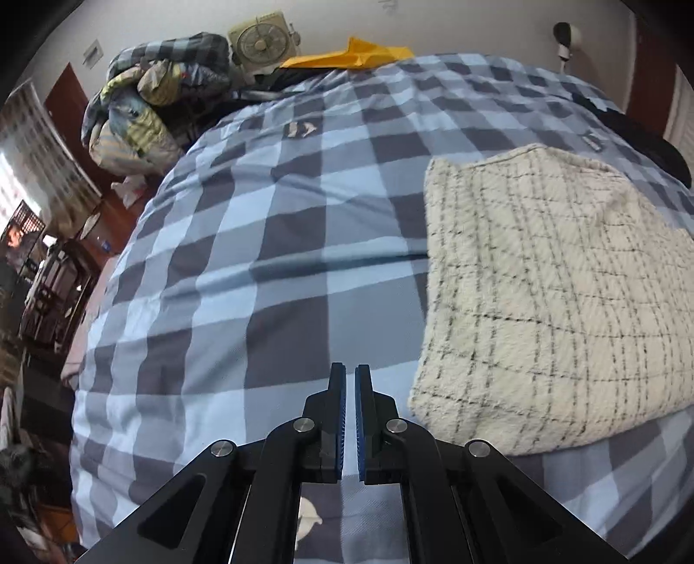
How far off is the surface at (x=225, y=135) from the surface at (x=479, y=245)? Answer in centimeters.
approx. 64 cm

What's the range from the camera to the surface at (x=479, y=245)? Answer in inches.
approx. 8 in

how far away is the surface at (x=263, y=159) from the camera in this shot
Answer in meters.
approx. 0.39 m

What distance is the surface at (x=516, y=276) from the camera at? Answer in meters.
approx. 0.18 m

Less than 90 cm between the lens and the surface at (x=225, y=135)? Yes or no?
yes

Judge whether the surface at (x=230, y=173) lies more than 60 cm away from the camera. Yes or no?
no

